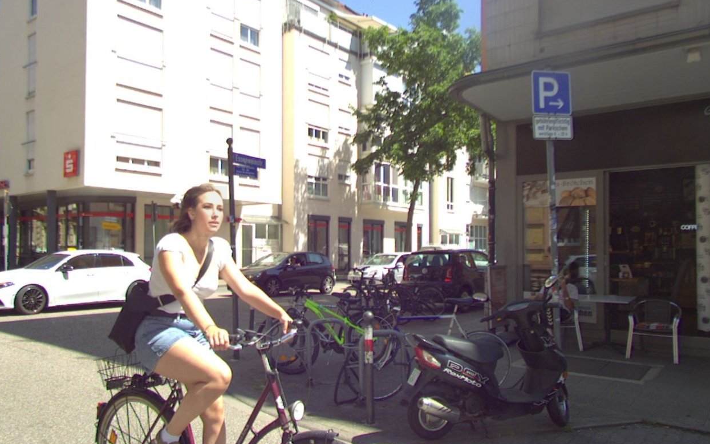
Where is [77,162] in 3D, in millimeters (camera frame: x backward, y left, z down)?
(-17196, 8786, -1848)

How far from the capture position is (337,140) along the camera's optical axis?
30706 millimetres

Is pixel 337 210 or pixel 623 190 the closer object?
pixel 623 190

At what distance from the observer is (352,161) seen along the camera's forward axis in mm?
31790

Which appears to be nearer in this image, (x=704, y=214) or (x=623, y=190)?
(x=623, y=190)

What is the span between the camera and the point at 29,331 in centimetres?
941

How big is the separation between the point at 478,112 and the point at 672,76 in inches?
750

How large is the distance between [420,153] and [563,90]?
64.9ft

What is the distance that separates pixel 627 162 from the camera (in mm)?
8568

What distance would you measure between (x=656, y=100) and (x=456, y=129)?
21888 mm

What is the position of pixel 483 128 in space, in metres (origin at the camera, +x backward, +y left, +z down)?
(-26.31, -5.63, -4.02)

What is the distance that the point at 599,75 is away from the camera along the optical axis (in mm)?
5615

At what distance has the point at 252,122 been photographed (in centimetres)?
2276

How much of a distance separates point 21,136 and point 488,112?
66.7 feet

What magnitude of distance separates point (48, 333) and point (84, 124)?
9.83 m

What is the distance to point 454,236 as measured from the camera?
134 feet

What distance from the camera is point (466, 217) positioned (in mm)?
42221

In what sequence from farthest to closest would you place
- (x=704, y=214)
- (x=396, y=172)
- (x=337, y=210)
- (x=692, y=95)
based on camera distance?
(x=396, y=172) → (x=337, y=210) → (x=704, y=214) → (x=692, y=95)

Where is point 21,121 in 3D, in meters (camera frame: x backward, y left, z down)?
(-19.89, 12.31, -3.63)

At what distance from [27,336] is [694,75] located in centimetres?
1024

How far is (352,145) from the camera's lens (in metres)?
31.8

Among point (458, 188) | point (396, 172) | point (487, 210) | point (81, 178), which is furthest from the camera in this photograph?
point (487, 210)

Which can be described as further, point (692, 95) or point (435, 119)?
point (435, 119)
